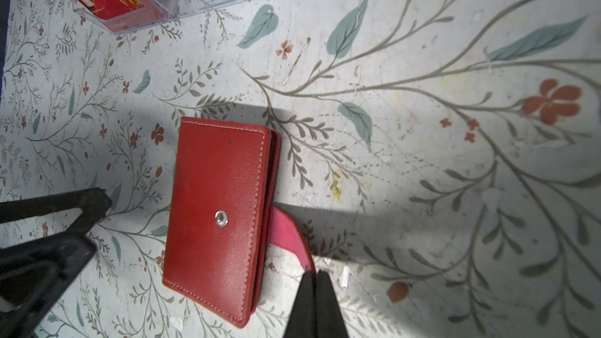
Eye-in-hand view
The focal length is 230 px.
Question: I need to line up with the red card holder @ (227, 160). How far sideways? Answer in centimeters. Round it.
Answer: left: 5 cm

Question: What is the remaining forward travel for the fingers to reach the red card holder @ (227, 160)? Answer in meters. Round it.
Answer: 0.05 m

